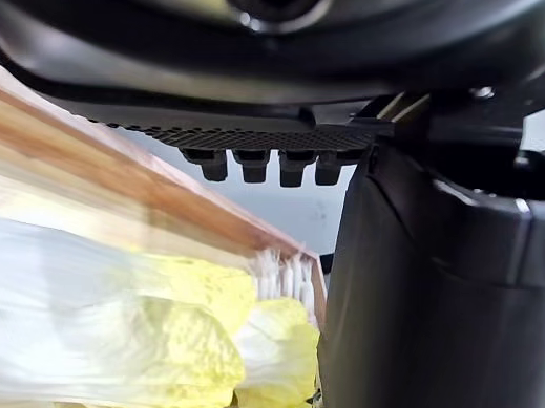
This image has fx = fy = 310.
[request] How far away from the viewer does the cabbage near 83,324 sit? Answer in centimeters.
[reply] I'd say 15.2 cm.
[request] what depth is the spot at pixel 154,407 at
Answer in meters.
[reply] Approximately 0.170 m.
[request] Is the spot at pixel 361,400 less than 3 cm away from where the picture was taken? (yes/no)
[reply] no
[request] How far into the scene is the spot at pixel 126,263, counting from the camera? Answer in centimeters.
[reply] Close to 18.4 cm.
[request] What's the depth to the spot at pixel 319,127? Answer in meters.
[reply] 0.066 m.
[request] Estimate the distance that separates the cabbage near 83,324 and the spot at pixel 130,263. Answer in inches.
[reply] I'd say 1.7 in.
